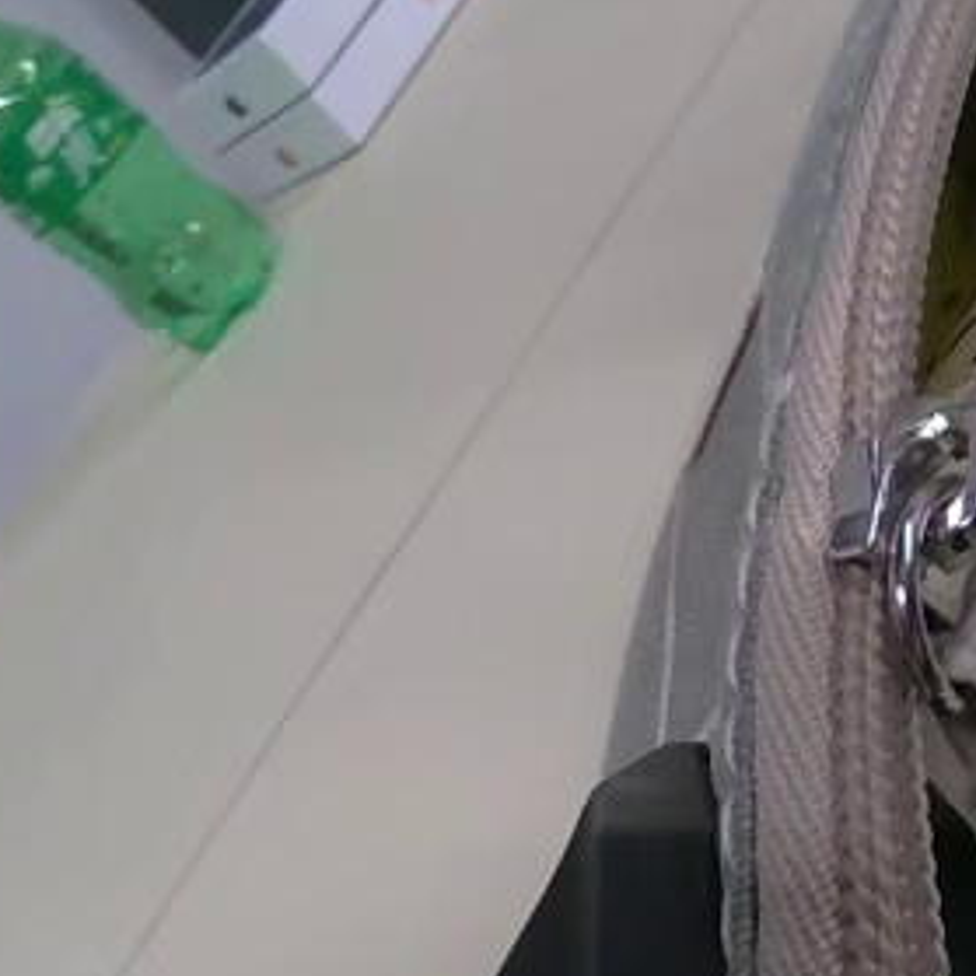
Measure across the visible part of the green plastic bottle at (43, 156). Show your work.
True span: about 5.6 cm
Opposite edges: (1, 204), (109, 84)
Span in the image = sqrt((109 - 1)^2 + (204 - 84)^2) = 161 px
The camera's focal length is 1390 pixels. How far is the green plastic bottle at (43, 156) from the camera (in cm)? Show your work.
Distance from the camera = focal length * true span / span in the image = 1390 * 5.6 / 161 = 48.3 cm
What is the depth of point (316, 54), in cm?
53.3
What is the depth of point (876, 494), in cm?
7.4
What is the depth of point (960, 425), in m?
0.075
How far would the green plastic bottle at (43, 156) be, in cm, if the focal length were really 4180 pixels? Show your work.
Distance from the camera = focal length * true span / span in the image = 4180 * 5.6 / 161 = 145.4 cm
